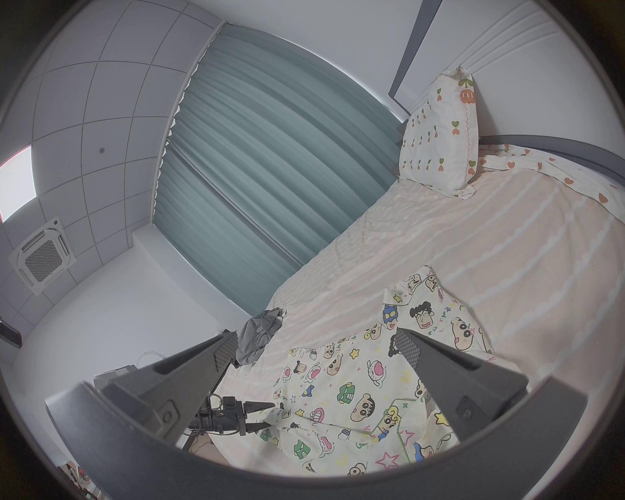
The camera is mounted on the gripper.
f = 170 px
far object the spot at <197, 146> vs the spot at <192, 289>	the spot at <192, 289>
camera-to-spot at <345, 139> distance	125.2 cm
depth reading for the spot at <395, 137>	114.6 cm
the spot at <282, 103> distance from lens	120.0 cm
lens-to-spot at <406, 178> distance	84.7 cm
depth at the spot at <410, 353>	7.3 cm
